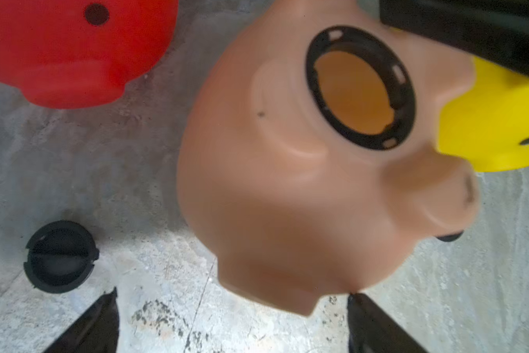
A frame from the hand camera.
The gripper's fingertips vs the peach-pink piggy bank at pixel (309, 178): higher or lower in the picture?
lower
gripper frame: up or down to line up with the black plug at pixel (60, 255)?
down
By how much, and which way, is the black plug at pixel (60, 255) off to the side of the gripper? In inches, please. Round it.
4 left
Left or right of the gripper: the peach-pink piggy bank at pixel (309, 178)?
right
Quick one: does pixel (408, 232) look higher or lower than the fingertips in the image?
higher
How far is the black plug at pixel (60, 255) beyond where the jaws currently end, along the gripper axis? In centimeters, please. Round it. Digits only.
4
